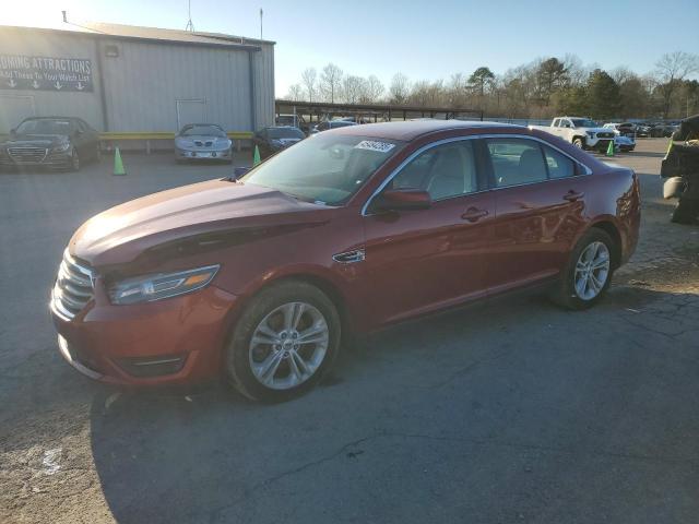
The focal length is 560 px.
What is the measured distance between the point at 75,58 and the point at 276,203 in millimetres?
23620

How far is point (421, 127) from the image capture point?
4414 millimetres

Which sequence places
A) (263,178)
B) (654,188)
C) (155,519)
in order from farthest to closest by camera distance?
(654,188)
(263,178)
(155,519)

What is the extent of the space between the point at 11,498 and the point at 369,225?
2393 millimetres

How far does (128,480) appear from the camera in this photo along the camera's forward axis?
8.89 ft

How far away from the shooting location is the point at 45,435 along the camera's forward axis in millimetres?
3082

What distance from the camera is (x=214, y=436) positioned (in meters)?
3.08

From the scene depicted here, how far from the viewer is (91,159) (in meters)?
18.6

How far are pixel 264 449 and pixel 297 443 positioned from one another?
179 mm

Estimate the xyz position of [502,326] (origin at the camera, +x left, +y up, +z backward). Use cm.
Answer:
(-130, -55, -475)

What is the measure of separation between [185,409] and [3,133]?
22766 millimetres

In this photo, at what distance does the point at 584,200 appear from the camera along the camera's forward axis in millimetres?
4914

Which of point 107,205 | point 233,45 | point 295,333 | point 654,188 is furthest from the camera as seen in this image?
point 233,45

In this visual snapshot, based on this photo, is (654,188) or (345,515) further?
(654,188)

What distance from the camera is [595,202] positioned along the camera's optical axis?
500 cm

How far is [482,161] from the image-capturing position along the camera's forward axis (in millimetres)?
4352

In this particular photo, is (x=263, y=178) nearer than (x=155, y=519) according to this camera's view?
No

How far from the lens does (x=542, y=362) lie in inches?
160

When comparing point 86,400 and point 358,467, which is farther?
point 86,400

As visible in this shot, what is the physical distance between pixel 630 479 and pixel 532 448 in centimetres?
48

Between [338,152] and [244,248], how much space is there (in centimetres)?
148

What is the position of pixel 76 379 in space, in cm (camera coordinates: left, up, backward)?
(180, -78, -370)

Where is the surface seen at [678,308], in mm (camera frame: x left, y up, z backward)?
(-3109, -438, -5281)
